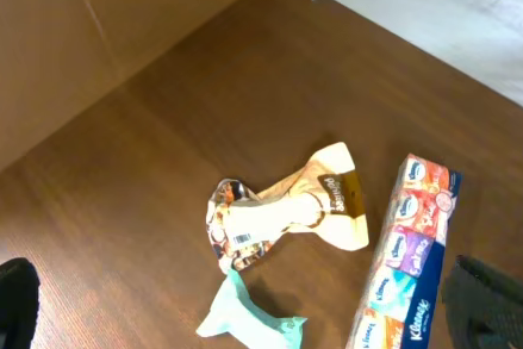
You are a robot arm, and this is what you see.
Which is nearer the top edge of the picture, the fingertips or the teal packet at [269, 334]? The fingertips
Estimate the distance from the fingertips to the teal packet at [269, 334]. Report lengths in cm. Roughly 38.2 cm
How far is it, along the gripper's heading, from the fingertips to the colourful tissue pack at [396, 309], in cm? Roughly 23.6 cm
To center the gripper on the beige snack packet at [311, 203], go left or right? Right
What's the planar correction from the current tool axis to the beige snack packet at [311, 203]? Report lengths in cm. 7.4 cm right; 22.8 cm down
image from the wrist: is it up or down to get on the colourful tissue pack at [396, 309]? Down
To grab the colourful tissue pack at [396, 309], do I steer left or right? Right
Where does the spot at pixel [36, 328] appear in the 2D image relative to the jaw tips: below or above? Below
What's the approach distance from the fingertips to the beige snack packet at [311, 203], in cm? Roughly 35.9 cm
